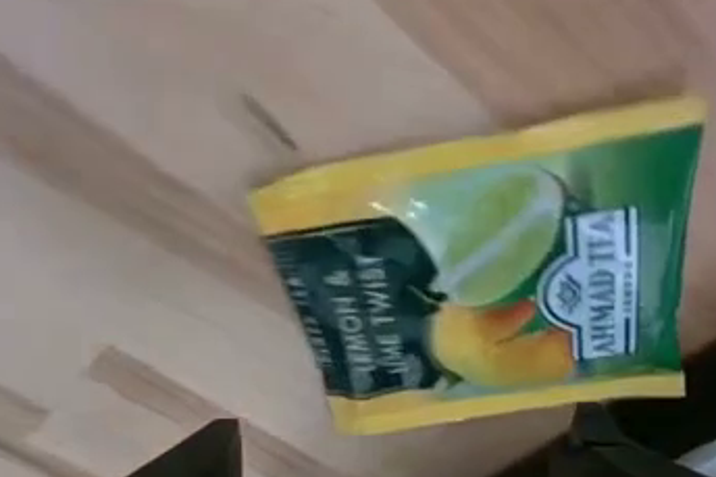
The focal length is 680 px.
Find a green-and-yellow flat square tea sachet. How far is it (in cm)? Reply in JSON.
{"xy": [498, 265], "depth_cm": 12.8}
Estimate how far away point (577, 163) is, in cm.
11.5
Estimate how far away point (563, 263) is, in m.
0.127
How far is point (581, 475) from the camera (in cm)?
9.4
